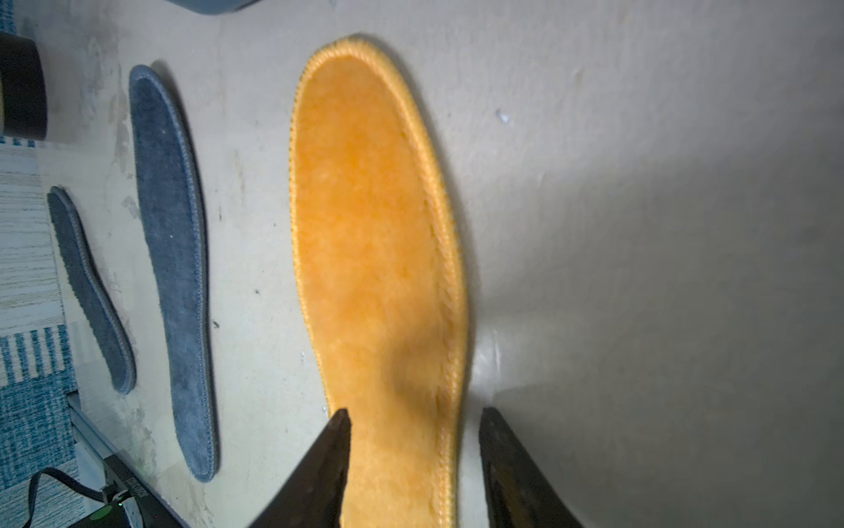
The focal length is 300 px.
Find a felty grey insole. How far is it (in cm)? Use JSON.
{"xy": [168, 182], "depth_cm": 18.6}
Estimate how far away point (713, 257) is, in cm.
6.6
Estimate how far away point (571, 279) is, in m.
0.082
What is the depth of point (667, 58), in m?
0.066
